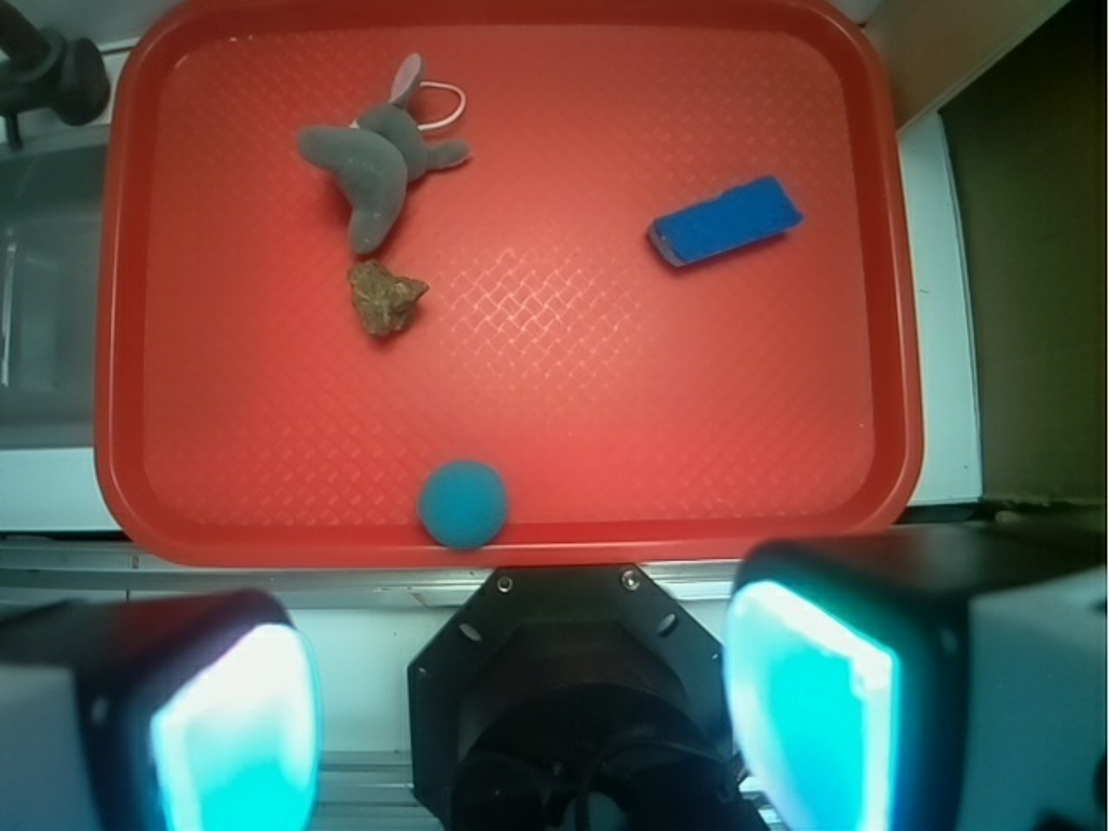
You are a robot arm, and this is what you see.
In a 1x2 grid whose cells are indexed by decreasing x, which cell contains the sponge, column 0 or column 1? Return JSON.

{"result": "column 0"}

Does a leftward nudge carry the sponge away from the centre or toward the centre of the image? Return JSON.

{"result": "toward the centre"}

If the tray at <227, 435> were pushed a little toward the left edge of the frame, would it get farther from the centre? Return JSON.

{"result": "yes"}

